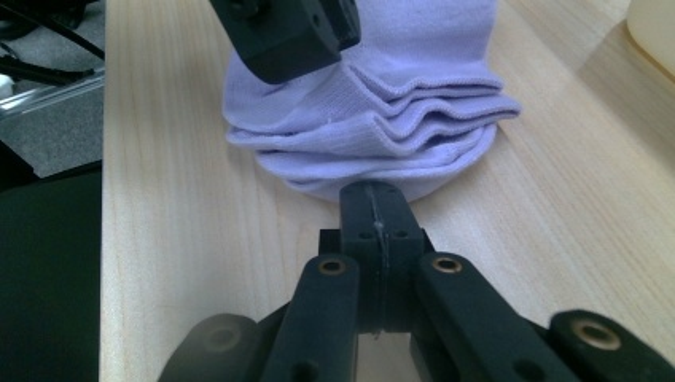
range to the spot at x=406, y=327 (cm) = 7.1
the spot at x=51, y=355 camera depth (cm) = 17.1
camera range to the spot at x=206, y=174 (cm) = 13.2
distance camera to the spot at x=185, y=311 (cm) = 10.9
estimated depth of the spot at x=626, y=62 (cm) = 13.4
depth to the spot at x=386, y=109 (cm) = 10.1
viewer distance to the spot at x=562, y=155 (cm) = 11.9
